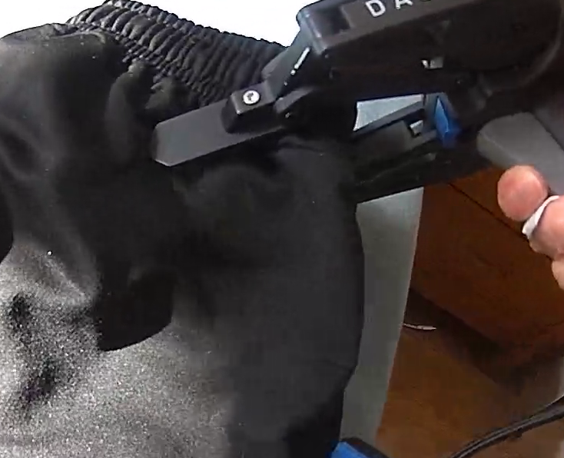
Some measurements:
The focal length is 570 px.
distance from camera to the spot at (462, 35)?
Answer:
It's about 6.3 inches away.
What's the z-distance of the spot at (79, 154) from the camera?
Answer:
Depth: 7.4 inches.
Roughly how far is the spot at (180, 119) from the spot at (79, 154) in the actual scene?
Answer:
Close to 1.5 inches.
